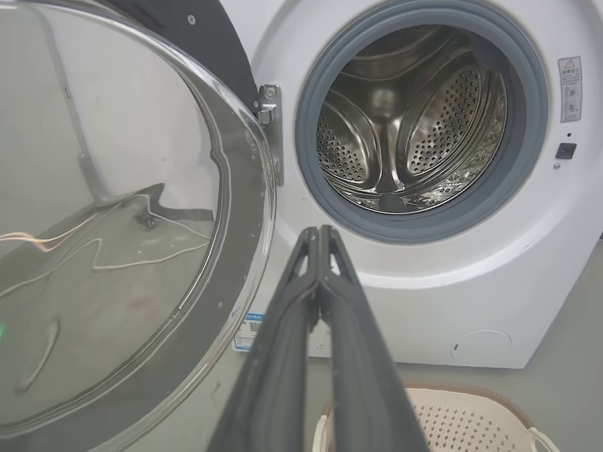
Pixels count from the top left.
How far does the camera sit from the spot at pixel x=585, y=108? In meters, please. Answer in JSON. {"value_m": 0.364}
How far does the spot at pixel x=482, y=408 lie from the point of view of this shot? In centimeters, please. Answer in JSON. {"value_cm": 45.2}
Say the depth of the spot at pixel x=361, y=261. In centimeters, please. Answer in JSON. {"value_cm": 52.5}
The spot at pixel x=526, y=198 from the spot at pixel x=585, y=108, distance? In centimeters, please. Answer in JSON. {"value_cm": 13.8}
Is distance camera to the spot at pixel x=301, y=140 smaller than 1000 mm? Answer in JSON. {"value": true}
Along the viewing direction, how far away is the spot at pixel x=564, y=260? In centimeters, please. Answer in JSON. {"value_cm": 46.0}
